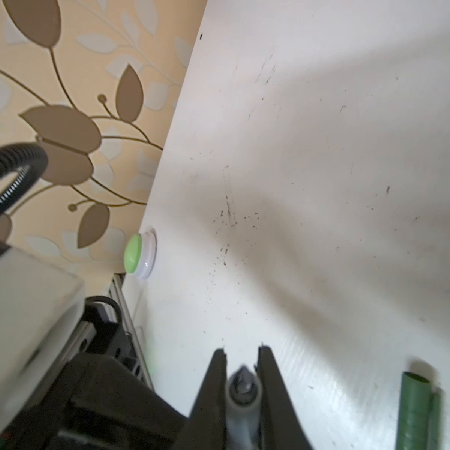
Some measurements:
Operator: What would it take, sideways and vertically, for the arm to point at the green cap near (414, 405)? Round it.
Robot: Roughly 9 centimeters right and 5 centimeters down.
